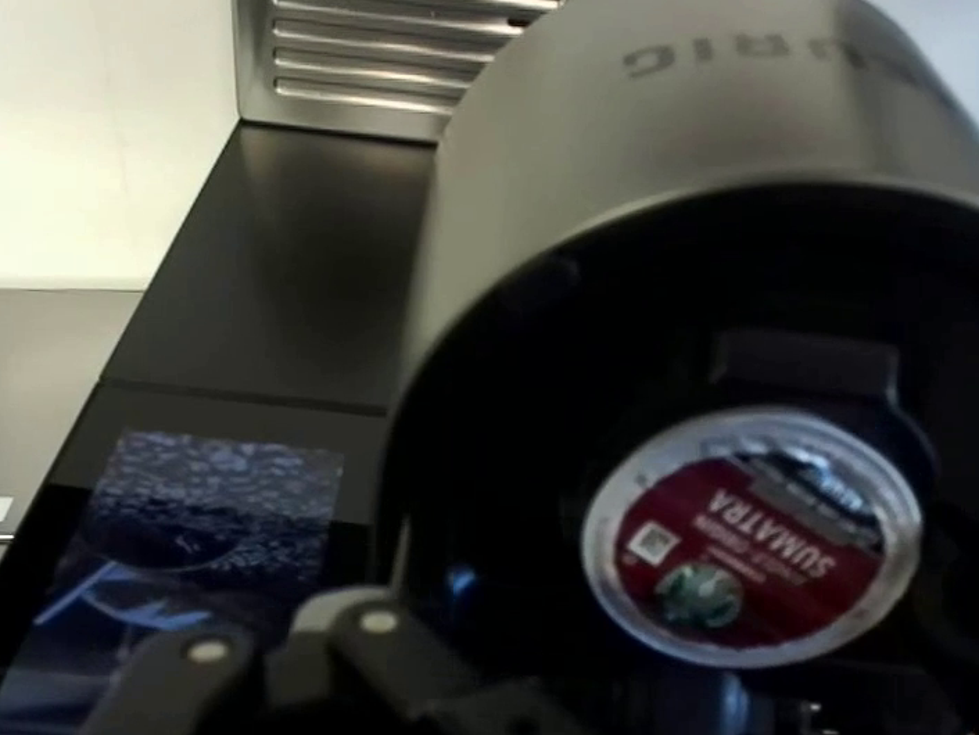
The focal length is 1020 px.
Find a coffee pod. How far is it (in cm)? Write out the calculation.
Location: (753, 540)
Edges: (582, 562), (921, 513)
Span in pixels = sqrt((921 - 582)^2 + (562 - 513)^2) = 343 px
Actual span: about 5.0 cm
Distance from the camera = focal length * actual span / span in pixels = 1020 * 5.0 / 343 = 14.9 cm
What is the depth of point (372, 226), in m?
0.339
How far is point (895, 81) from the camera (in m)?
0.155
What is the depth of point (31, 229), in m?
0.468
